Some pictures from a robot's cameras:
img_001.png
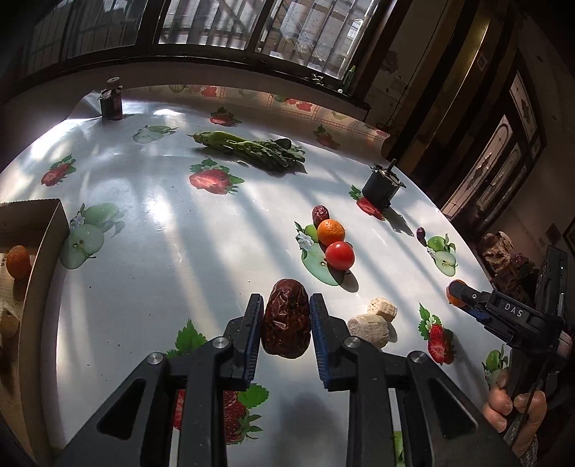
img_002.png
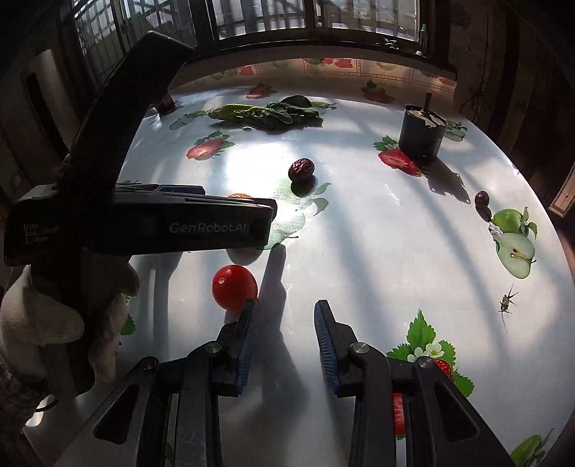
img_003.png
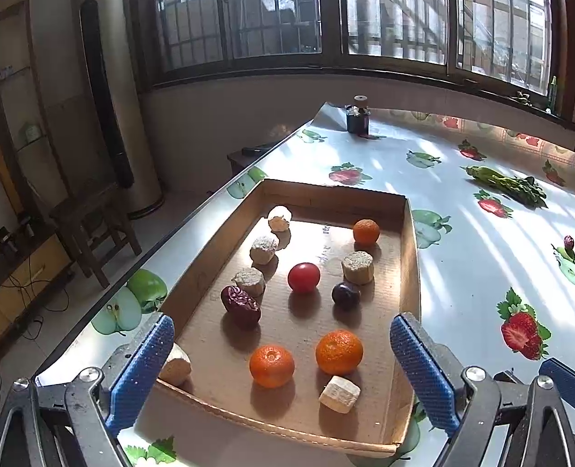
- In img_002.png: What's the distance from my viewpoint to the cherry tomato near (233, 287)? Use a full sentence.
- Measured from the camera, the cherry tomato near (233, 287) is 12.3 cm away.
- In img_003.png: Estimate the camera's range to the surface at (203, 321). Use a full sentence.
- The depth of the surface at (203, 321) is 24.6 cm.
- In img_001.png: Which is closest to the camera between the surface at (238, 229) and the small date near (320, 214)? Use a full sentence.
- Of the surface at (238, 229) and the small date near (320, 214), the shallower in depth is the surface at (238, 229).
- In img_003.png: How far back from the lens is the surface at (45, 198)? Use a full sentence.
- Along the camera's viewing axis, the surface at (45, 198) is 125.4 cm out.
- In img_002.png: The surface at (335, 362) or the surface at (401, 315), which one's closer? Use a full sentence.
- Of the surface at (335, 362) and the surface at (401, 315), the one nearer the lens is the surface at (335, 362).
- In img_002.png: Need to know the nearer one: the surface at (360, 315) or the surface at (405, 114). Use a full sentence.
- Of the surface at (360, 315) and the surface at (405, 114), nearest the camera position is the surface at (360, 315).
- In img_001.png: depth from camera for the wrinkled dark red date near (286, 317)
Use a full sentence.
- The depth of the wrinkled dark red date near (286, 317) is 10.4 cm.
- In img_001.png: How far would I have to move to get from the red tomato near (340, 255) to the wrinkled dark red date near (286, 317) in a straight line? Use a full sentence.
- Going straight from the red tomato near (340, 255) to the wrinkled dark red date near (286, 317) covers 13.1 cm.
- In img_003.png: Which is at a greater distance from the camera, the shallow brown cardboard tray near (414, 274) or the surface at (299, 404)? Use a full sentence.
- Of the two, the shallow brown cardboard tray near (414, 274) and the surface at (299, 404), the farther is the shallow brown cardboard tray near (414, 274).
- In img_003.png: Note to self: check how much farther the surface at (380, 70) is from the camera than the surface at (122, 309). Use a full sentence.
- The surface at (380, 70) is farther from the camera than the surface at (122, 309) by 87.2 cm.
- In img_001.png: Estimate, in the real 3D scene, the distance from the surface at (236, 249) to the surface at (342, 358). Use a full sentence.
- The distance of the surface at (236, 249) from the surface at (342, 358) is about 15.8 cm.
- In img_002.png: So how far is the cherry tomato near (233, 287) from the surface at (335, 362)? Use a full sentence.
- The real-world distance between the cherry tomato near (233, 287) and the surface at (335, 362) is approximately 7.4 cm.
